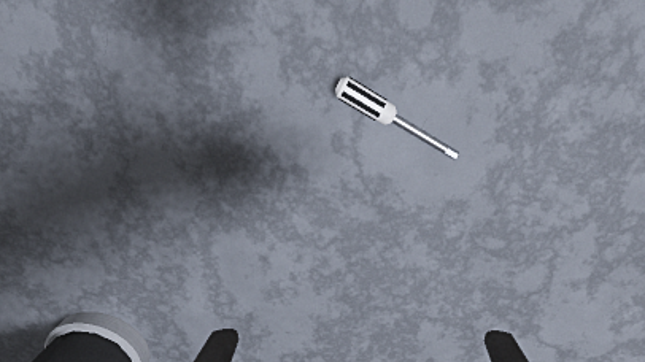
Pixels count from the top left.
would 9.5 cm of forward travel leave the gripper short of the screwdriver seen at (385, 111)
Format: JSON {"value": true}
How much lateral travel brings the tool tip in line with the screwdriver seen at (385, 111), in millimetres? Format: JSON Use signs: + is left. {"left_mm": -16}
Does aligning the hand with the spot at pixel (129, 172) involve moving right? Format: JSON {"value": false}
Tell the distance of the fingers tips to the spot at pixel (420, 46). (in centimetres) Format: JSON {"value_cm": 22.3}
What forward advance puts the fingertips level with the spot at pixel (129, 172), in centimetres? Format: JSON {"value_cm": 20.7}
